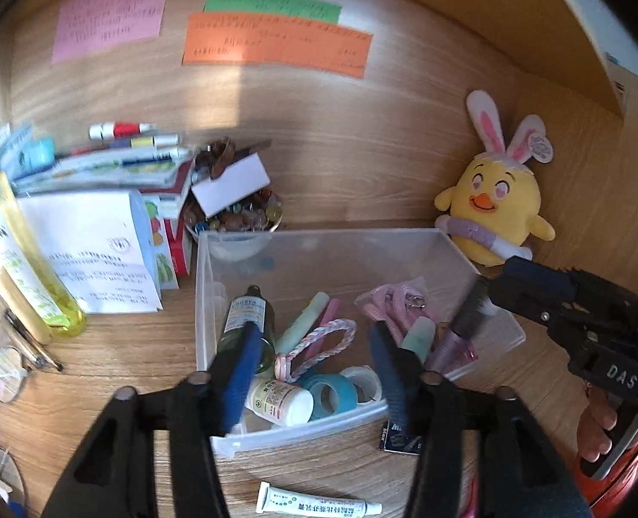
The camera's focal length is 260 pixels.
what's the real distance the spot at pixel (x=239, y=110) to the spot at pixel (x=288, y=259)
18cm

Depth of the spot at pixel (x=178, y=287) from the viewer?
25cm

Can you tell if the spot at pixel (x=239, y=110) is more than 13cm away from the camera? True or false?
True

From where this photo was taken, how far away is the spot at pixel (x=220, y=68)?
21cm

